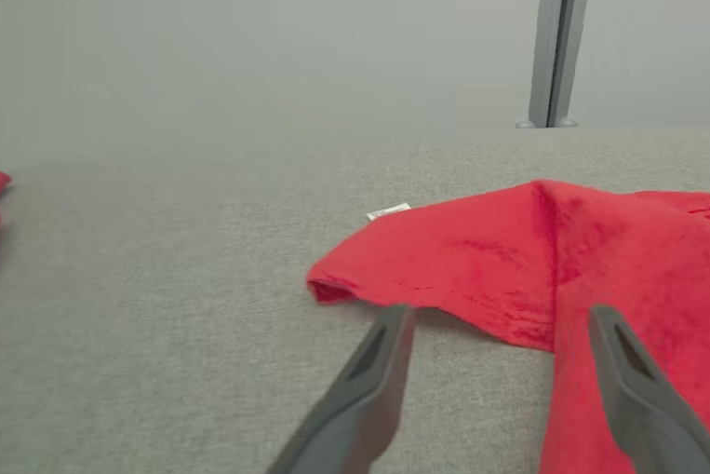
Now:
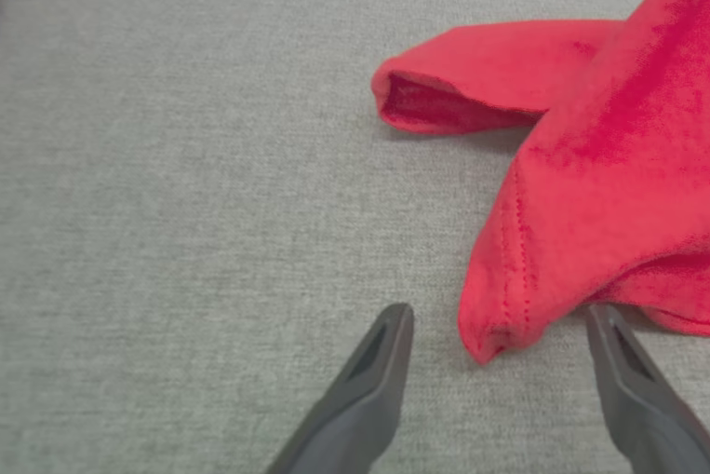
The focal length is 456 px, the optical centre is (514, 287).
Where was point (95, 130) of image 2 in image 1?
[99, 331]
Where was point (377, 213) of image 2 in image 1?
[321, 366]
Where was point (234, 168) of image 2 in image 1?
[210, 347]
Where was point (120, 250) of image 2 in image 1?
[125, 425]
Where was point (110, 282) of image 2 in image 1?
[119, 452]
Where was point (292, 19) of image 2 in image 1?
[251, 214]
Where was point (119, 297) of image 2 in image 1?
[127, 463]
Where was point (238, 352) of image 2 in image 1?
out of view
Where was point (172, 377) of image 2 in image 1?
out of view
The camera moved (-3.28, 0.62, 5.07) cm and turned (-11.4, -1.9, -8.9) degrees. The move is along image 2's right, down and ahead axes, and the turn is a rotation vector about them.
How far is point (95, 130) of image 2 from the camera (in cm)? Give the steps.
In image 1: (99, 331)
Lens distortion: too large to triangulate
Estimated depth ≈ 15.4 cm
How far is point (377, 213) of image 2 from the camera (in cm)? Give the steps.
In image 1: (321, 366)
Lens distortion: small
With the camera's turn undone = (321, 366) rotated by (11.4, 1.9, 8.9) degrees = (337, 246)
Parallax in x = 337 - 377 = -40 px
Pixels from centre = 337 - 514 = -177 px
Depth = (focal length × move right - pixels from centre × move ahead) / parallax = (456 × (-3.28) - (-177) × 5.07) / (-40) = (-1495.68 - (-897.39)) / (-40) = -598.29 / (-40) = 15.0 cm
